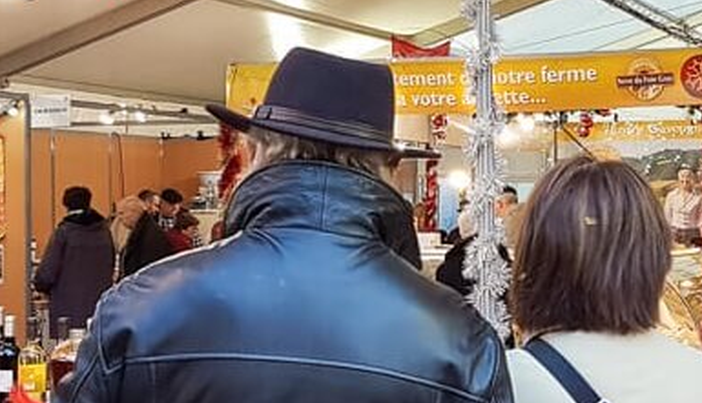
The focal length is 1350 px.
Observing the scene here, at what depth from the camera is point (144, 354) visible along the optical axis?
5.00 feet

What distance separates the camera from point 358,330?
1.53 meters

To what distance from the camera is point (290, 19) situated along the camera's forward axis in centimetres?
1239

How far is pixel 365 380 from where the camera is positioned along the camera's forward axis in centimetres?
152

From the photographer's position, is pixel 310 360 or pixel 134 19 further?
pixel 134 19

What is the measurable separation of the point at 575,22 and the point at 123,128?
5.51 meters

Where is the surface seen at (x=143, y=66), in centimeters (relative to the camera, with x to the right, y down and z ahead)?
(-188, -122, 1273)

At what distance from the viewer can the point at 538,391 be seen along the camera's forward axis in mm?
1769

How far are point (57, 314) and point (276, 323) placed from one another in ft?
25.7

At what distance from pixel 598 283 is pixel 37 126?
11.0 meters

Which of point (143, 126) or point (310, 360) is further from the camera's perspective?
point (143, 126)

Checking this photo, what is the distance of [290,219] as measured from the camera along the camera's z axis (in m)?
1.59

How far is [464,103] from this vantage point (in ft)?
24.5

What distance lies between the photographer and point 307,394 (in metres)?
1.51

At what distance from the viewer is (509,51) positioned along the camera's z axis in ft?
50.2

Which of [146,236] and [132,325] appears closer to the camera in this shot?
[132,325]

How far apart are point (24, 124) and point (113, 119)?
4.84 m

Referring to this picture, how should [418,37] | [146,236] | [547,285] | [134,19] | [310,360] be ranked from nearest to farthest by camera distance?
[310,360] → [547,285] → [146,236] → [134,19] → [418,37]

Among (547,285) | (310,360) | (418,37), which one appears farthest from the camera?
(418,37)

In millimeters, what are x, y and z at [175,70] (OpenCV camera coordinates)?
(-1636, -1233, 13131)

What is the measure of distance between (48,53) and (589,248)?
33.2 ft

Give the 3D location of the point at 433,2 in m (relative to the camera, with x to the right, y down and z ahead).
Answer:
(0.81, -1.93, 13.21)

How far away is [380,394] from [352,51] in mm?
12833
